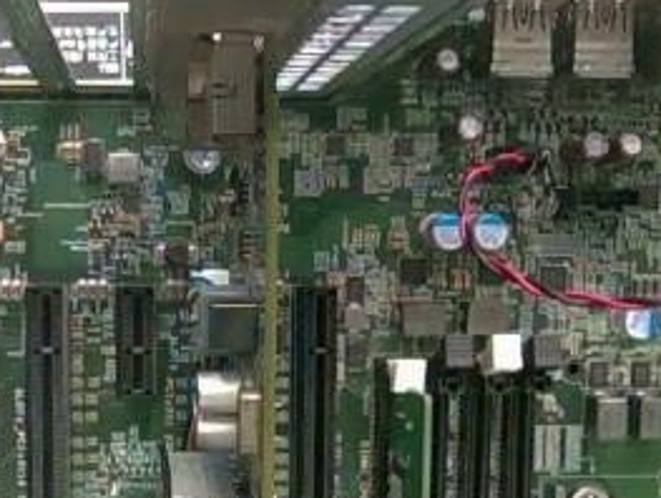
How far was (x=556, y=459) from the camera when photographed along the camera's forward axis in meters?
0.24

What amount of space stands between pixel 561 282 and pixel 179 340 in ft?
0.30

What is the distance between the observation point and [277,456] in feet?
0.76

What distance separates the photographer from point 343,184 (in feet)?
0.77

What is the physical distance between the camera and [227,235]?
0.23m

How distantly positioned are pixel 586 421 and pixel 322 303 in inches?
2.75

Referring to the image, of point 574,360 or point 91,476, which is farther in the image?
point 574,360

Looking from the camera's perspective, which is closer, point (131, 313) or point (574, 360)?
point (131, 313)

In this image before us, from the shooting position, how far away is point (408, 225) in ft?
0.78

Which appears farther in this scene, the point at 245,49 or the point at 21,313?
the point at 21,313

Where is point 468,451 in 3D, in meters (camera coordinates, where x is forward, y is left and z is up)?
(0.238, -0.032, -0.048)

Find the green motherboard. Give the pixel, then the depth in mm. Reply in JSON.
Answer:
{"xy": [71, 194], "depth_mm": 223}

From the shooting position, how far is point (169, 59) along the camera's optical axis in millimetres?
167

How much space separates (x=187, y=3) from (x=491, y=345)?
0.383 ft

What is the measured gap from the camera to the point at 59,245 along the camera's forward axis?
22.3 cm

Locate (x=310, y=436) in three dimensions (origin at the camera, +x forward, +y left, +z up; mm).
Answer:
(232, 5, -44)

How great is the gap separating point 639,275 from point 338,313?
7.3cm

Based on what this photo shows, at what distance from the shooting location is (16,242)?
0.22 m
